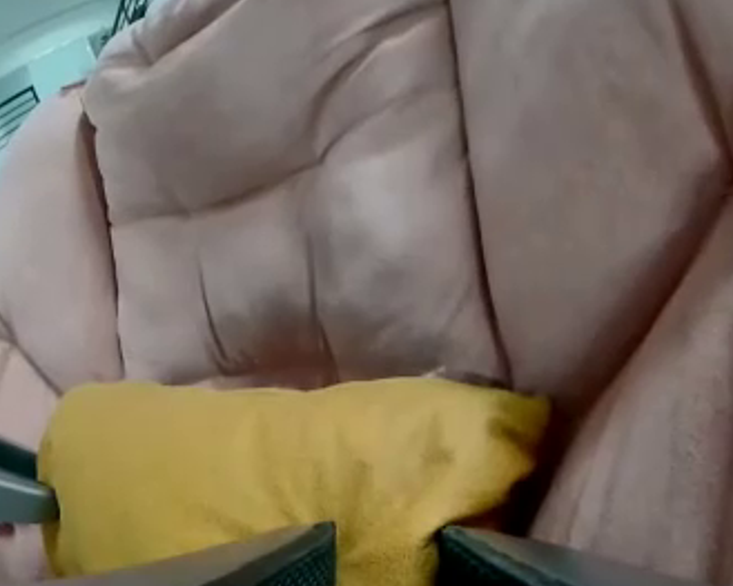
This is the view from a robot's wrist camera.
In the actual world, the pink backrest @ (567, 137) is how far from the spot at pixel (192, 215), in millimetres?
Straight line: 280 millimetres.

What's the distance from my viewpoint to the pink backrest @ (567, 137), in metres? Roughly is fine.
Somewhere near 0.11 metres.

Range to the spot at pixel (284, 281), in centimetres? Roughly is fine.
24 centimetres, roughly.

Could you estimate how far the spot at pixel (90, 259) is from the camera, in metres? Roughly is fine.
I'd say 0.29 metres.

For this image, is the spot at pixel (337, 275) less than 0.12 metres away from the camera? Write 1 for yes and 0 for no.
0

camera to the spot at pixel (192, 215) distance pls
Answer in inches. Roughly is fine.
Its depth is about 11 inches.

